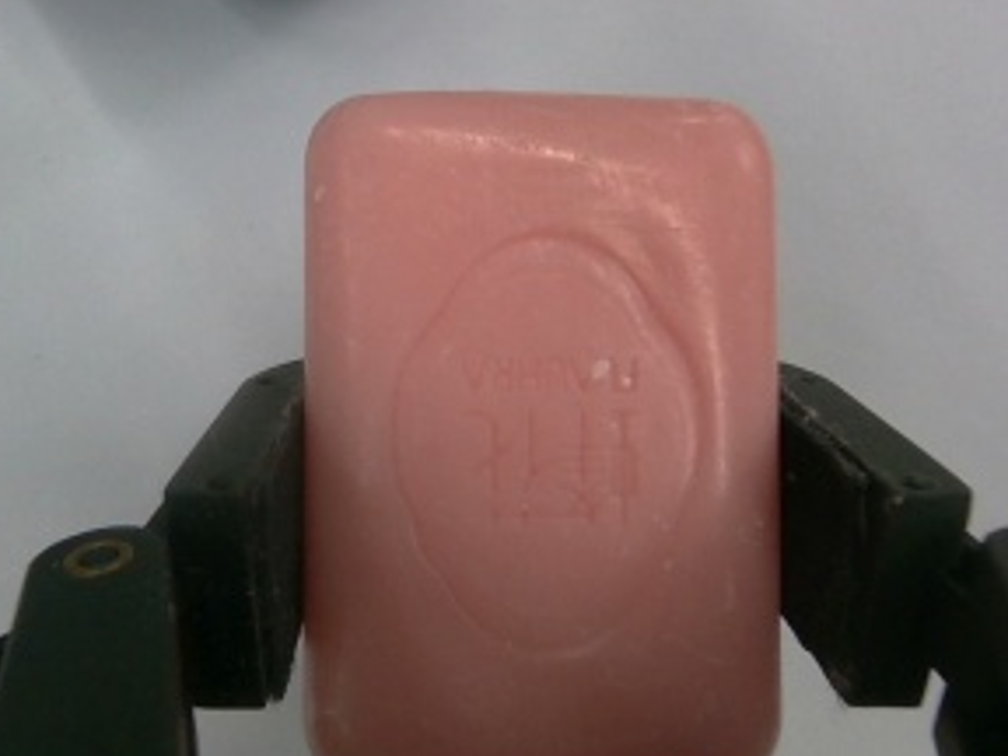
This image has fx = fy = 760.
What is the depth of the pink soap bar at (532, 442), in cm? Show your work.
Actual size ~ 5.0 cm
Edge pixels: (309, 442), (775, 442)
Size in pixels = 775 - 309 = 466 px
Distance = focal length * actual size / size in pixels = 760 * 5.0 / 466 = 8.2 cm
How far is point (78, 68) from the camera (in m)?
0.16
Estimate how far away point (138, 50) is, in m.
0.16
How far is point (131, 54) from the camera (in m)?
0.16
